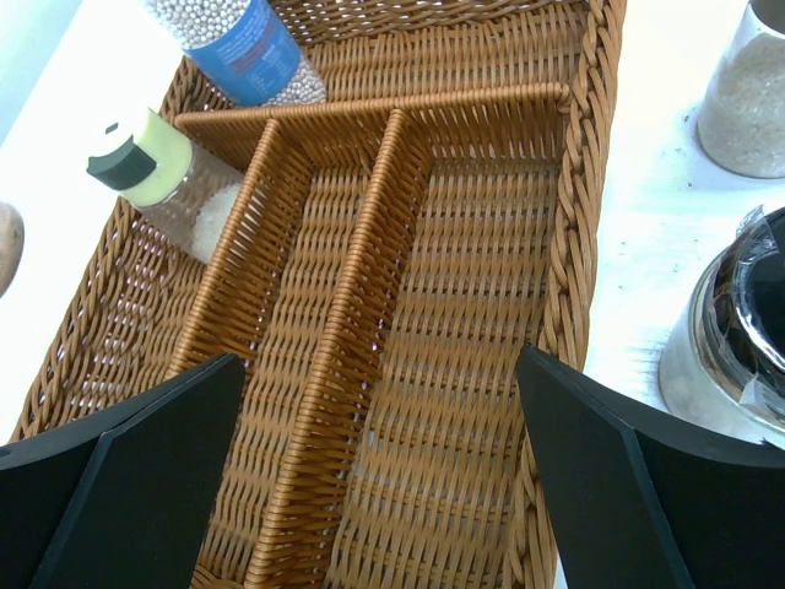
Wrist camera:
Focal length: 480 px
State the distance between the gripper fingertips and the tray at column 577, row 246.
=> 3.6 in
